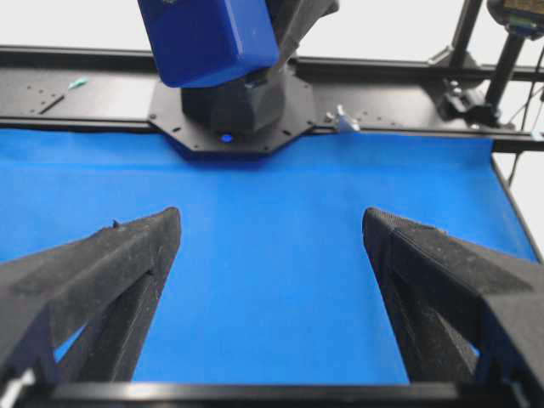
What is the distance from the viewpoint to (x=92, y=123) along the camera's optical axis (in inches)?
24.89

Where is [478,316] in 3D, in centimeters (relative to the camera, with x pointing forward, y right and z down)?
(8.9, 3.5, 1.9)

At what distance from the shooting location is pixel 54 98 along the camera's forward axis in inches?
27.23

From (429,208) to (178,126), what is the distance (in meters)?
0.294

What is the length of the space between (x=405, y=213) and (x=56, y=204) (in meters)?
0.364

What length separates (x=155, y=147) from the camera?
618 mm

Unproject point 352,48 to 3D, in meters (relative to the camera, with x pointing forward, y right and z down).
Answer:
(0.828, 0.138, -0.232)

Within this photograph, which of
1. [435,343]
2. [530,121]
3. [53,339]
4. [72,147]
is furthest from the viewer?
[530,121]

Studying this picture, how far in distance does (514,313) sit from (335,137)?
1.816 ft

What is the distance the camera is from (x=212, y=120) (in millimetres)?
612

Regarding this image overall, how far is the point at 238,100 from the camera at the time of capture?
1.942ft

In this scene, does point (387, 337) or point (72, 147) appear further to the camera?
point (72, 147)

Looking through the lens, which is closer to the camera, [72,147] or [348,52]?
[72,147]

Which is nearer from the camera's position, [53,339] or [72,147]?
[53,339]

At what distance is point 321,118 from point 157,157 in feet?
0.704

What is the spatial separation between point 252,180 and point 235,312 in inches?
6.69

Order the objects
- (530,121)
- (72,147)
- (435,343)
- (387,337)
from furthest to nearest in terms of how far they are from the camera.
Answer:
1. (530,121)
2. (72,147)
3. (387,337)
4. (435,343)

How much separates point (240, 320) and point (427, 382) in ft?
1.188

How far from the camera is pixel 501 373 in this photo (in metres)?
0.086

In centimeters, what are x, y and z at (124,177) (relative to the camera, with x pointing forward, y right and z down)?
(59.0, -15.0, -2.5)

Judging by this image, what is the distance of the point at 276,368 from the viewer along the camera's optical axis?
1.447 ft

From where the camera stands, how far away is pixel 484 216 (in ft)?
1.892

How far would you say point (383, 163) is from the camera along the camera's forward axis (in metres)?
0.627
